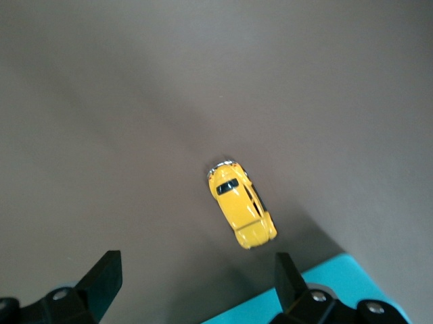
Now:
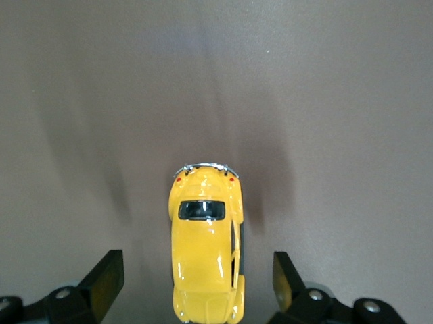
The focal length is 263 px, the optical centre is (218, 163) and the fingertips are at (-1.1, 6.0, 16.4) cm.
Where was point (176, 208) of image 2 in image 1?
[215, 192]
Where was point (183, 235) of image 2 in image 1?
[224, 202]
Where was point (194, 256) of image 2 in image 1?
[233, 208]
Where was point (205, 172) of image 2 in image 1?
[221, 169]
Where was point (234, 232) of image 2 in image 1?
[248, 190]
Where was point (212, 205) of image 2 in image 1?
[231, 182]
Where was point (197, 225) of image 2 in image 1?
[228, 194]
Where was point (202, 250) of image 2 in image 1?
[235, 204]
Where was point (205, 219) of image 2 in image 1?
[231, 190]
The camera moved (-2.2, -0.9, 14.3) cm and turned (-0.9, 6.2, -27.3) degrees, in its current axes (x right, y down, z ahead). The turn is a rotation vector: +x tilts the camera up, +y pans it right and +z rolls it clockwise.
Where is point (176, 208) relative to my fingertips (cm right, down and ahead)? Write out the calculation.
Same point in image 1: (215, 192)
Lens distortion: small
Without the rotation = (215, 192) rotated by (0.9, -6.2, 27.3) degrees = (175, 177)
Shift in y = 177 - 208 = -31 px
Pixels from centre = 177 - 163 = 14 px
Depth = (focal length * move down - pixels from centre * move ahead) / shift = (263 * (-0.9) - 14 * 14.3) / (-31) = (-236.7 - 200.2) / (-31) = -436.9 / (-31) = 14.1 cm
Right of the camera = (x - centre x) * depth / focal length = (176 - 218) * 14.1 / 263 = -2.3 cm
Down from the camera = (y - centre y) * depth / focal length = (208 - 163) * 14.1 / 263 = 2.4 cm
Offset = (right, down, depth) - fingertips = (-2.3, 2.4, 14.1) - (-1.1, 6.0, 16.4) = (-1.2, -3.6, -2.3) cm
Is that point where the fingertips would close? no
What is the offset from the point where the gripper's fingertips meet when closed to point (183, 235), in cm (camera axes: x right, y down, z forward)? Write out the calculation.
Same point in image 1: (224, 202)
Lens distortion: small
Without the rotation = (224, 202) rotated by (0.9, -6.2, 27.3) degrees = (179, 190)
Shift in y = 190 - 235 = -45 px
Pixels from centre = 190 - 163 = 27 px
Depth = (focal length * move down - pixels from centre * move ahead) / shift = (263 * (-0.9) - 27 * 14.3) / (-45) = (-236.7 - 386.1) / (-45) = -622.8 / (-45) = 13.8 cm
Right of the camera = (x - centre x) * depth / focal length = (183 - 218) * 13.8 / 263 = -1.8 cm
Down from the camera = (y - centre y) * depth / focal length = (235 - 163) * 13.8 / 263 = 3.8 cm
Offset = (right, down, depth) - fingertips = (-1.8, 3.8, 13.8) - (-1.1, 6.0, 16.4) = (-0.7, -2.2, -2.6) cm
Is that point where the fingertips would close? no
